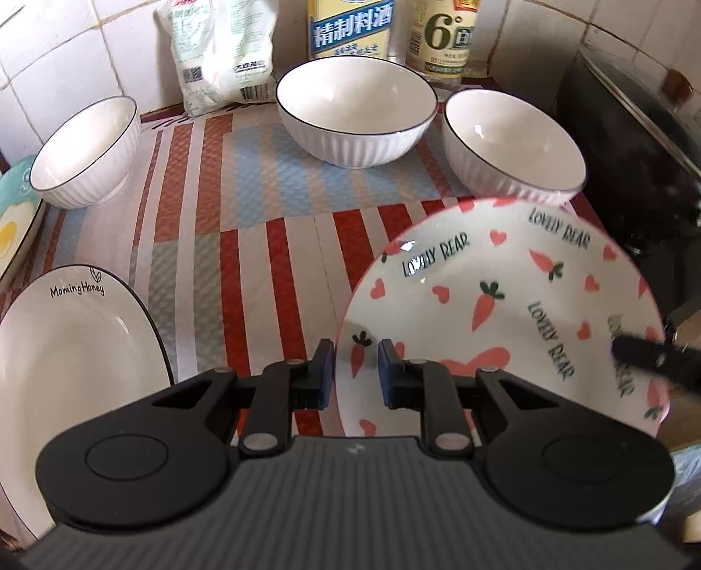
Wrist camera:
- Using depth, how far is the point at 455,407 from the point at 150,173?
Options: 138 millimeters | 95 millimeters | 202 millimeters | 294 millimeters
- 294 millimeters
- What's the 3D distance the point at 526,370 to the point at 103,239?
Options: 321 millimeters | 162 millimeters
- 321 millimeters
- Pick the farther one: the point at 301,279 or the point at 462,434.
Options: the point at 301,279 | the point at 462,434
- the point at 301,279
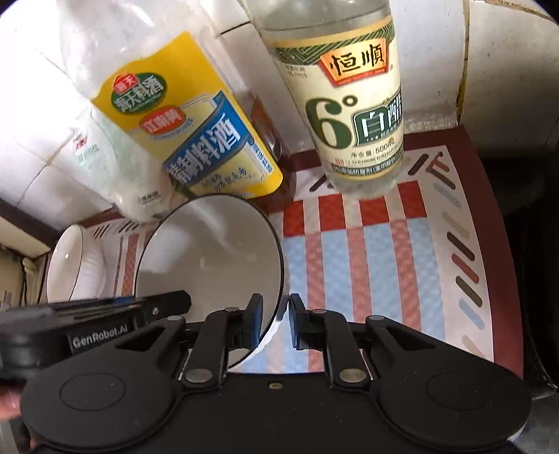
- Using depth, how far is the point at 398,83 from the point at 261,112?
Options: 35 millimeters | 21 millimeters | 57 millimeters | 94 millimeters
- 94 millimeters
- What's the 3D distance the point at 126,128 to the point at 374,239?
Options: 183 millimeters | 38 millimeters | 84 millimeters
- 183 millimeters
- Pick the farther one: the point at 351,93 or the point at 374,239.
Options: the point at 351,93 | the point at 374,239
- the point at 374,239
